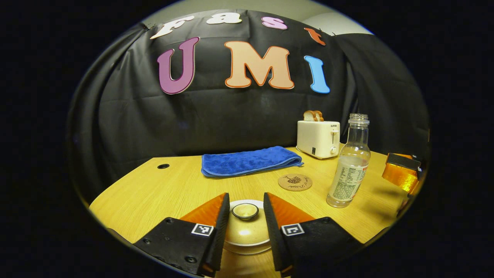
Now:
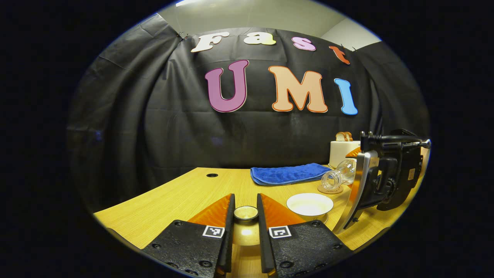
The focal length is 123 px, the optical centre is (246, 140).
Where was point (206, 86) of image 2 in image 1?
[157, 69]
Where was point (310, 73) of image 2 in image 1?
[275, 48]
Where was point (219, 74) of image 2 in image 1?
[170, 55]
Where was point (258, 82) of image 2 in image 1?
[211, 59]
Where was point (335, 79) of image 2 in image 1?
[305, 56]
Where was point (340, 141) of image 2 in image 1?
[309, 120]
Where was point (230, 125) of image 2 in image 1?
[181, 108]
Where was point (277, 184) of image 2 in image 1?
[228, 175]
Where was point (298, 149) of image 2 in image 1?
[258, 130]
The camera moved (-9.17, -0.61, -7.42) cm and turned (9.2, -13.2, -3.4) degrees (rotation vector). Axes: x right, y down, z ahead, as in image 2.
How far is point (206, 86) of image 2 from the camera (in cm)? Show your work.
In image 1: (157, 69)
Lens distortion: too large to triangulate
Depth by eye ≈ 65.5 cm
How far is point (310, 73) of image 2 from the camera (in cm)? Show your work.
In image 1: (275, 48)
Lens distortion: too large to triangulate
Depth by eye ≈ 58.0 cm
